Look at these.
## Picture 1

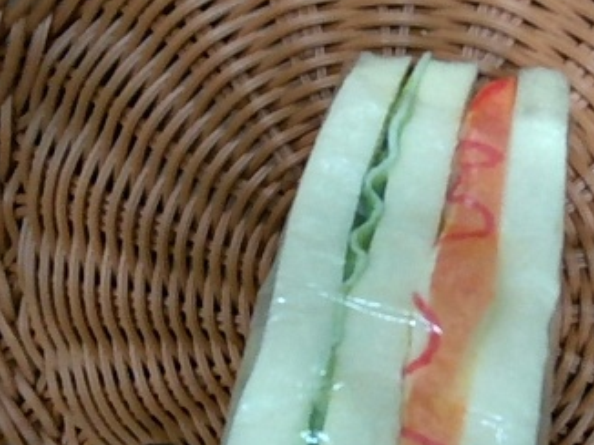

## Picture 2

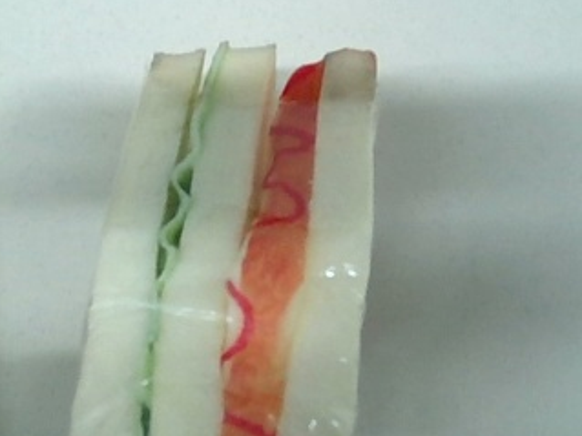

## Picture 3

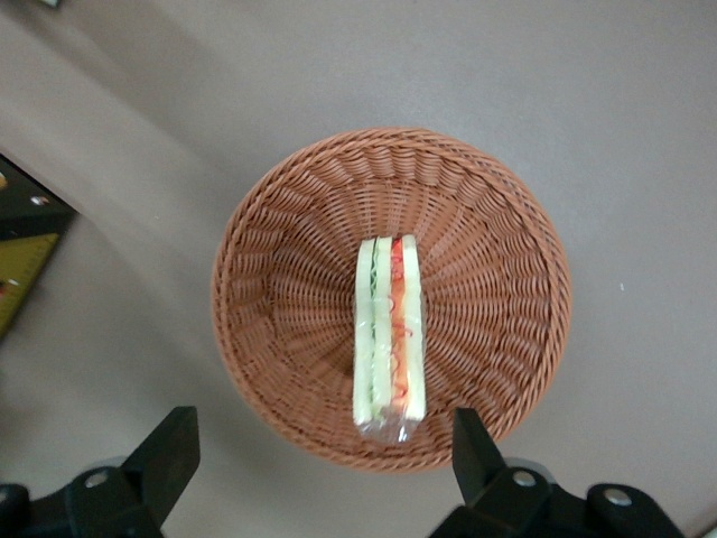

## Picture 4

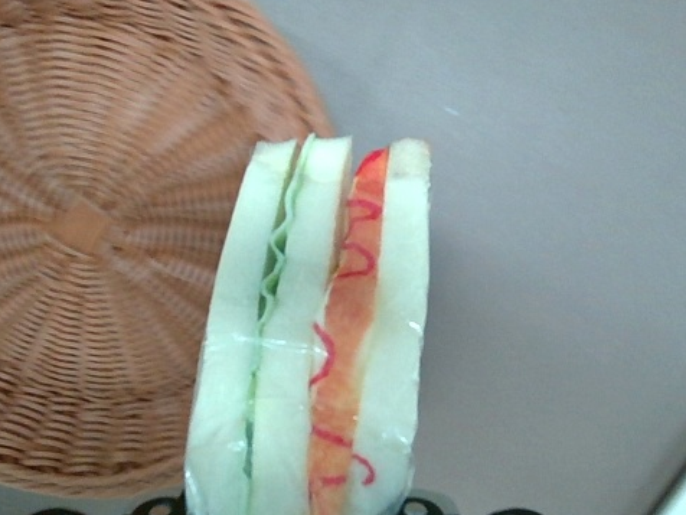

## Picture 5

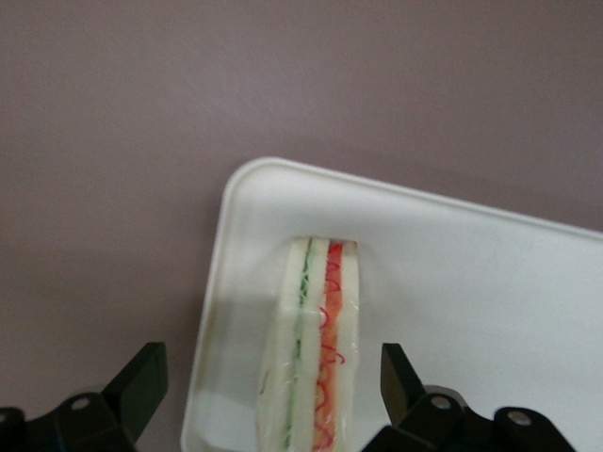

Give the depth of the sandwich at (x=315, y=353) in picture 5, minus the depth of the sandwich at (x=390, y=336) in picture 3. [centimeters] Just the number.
-10.2
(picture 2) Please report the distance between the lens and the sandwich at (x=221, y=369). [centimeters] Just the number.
11.3
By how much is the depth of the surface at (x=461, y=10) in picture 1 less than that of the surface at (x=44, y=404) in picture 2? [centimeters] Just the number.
5.7
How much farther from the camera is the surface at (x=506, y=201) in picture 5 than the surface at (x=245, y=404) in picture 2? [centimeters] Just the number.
15.9
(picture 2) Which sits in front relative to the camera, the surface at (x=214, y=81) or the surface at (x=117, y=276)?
surface at (x=117, y=276)
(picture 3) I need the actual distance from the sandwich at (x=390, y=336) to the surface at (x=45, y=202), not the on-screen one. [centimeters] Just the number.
33.2
